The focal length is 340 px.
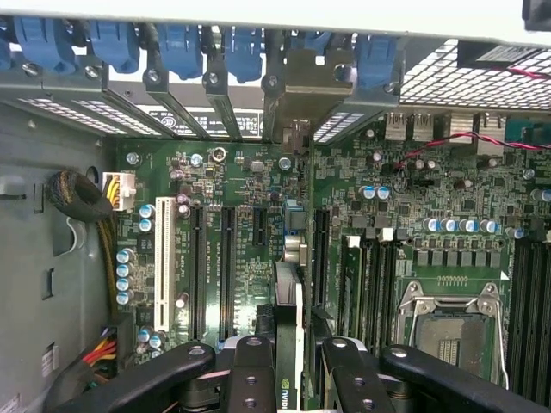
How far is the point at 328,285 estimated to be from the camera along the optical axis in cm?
23.2

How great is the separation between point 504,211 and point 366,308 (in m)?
0.119

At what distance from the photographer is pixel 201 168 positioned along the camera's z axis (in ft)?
0.737

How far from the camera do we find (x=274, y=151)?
0.743ft

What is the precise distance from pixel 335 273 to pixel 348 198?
52 millimetres

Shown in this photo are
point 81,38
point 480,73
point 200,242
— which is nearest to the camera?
point 81,38

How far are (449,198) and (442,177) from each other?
1.5 cm

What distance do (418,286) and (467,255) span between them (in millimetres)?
39

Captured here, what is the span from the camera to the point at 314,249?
228 millimetres

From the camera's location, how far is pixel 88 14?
74mm

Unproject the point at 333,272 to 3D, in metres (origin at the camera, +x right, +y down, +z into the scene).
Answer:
(0.040, 0.042, 0.232)

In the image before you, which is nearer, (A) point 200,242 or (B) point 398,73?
(B) point 398,73

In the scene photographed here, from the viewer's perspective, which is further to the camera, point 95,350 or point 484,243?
point 484,243

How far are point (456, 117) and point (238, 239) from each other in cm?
15.6

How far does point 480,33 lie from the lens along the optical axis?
0.078 metres

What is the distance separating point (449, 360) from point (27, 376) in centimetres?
25.4

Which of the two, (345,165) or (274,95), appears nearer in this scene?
(274,95)

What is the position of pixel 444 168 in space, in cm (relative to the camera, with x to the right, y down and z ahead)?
(11.7, -2.9, 23.1)

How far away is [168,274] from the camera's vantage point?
21.5 cm

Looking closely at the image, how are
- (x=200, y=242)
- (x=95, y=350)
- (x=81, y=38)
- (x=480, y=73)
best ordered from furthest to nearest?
(x=200, y=242) → (x=95, y=350) → (x=480, y=73) → (x=81, y=38)

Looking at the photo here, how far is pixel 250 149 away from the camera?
0.225m

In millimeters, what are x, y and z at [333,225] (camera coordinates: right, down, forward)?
(40, 10, 230)

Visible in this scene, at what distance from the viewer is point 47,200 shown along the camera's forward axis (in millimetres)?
163
